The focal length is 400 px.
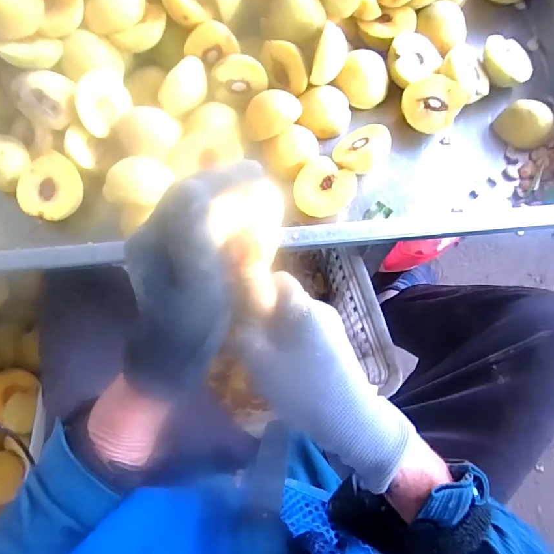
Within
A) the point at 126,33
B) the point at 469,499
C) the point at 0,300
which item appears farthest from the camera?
the point at 0,300

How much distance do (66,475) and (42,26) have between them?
45.3 cm

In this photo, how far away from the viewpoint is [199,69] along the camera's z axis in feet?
1.567

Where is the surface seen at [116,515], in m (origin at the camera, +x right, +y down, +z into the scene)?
(-0.095, 0.142, 0.235)

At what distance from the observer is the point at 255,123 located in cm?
48.0

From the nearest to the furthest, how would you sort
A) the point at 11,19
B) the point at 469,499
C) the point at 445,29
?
the point at 469,499, the point at 11,19, the point at 445,29

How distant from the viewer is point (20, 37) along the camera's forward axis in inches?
17.12

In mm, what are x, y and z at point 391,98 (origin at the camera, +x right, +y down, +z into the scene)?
(142, -222, 507)

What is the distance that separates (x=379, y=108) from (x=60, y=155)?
0.384m

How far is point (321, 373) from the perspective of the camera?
248 millimetres

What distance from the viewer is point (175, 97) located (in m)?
0.482

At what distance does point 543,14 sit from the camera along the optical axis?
544 mm

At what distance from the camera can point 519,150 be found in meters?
0.515

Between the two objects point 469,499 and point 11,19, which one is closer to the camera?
point 469,499

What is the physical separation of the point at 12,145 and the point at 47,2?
157mm

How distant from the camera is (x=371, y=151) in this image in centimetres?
46.6

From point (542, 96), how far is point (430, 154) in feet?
0.618

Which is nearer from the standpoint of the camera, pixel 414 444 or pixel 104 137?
pixel 414 444

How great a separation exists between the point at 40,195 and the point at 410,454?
1.477ft

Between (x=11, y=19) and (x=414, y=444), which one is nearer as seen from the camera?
(x=414, y=444)

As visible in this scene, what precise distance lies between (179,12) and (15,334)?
50.4cm

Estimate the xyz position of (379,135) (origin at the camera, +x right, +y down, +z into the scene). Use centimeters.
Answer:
(11.7, -16.3, 46.8)

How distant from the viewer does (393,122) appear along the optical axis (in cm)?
51.3
